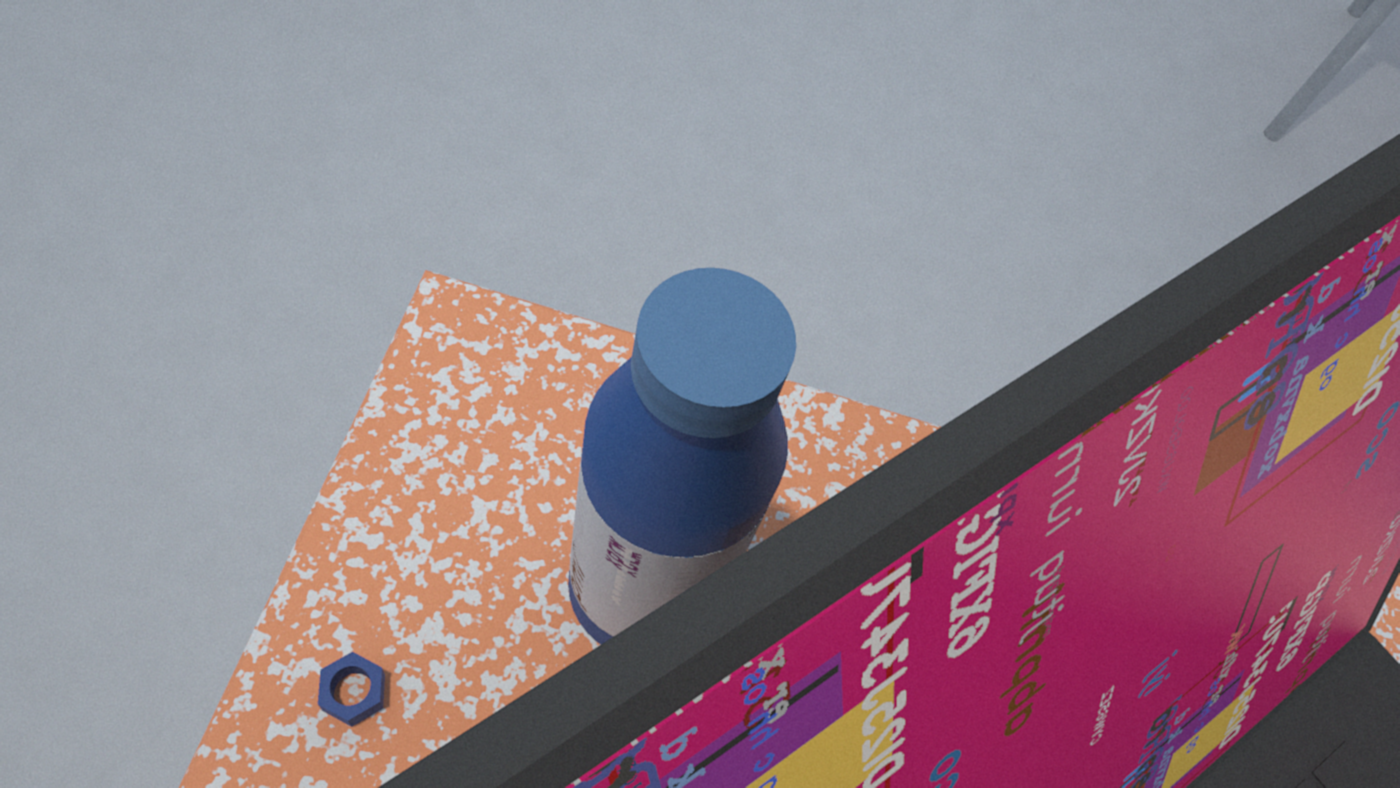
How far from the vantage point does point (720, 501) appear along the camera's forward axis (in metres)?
0.234

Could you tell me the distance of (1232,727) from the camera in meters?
0.306

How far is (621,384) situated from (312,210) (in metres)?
1.381

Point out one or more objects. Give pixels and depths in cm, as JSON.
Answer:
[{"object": "nut", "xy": [338, 674], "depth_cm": 30.8}]

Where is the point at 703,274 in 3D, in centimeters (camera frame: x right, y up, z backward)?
(0.1, 2.3, -21.7)

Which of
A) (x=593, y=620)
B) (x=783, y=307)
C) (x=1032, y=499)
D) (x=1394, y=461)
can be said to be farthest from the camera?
(x=593, y=620)

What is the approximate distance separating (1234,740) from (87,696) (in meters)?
1.191

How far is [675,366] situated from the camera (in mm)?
207

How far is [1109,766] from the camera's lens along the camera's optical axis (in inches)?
9.97

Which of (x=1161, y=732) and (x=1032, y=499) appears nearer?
(x=1032, y=499)

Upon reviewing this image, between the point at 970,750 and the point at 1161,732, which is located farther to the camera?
the point at 1161,732

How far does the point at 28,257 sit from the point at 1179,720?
59.15 inches

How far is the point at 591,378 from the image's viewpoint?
368mm

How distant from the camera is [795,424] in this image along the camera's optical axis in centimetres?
37.0

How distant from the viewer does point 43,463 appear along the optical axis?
1.292 meters

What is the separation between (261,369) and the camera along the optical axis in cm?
138.3

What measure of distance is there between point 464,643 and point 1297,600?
217 millimetres

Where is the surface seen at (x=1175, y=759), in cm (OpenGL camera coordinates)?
(12.0, -9.2, -28.7)
